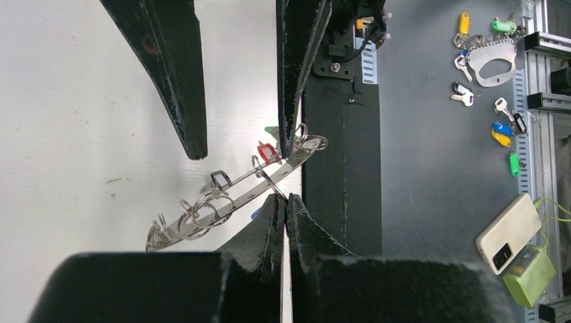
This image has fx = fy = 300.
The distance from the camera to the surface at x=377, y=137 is 18 in.
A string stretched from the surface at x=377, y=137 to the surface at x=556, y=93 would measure 20 in.
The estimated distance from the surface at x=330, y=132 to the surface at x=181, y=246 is 10 in.
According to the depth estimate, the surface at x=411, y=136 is 19 in from the camera.
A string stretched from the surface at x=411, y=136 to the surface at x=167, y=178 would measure 15 in.
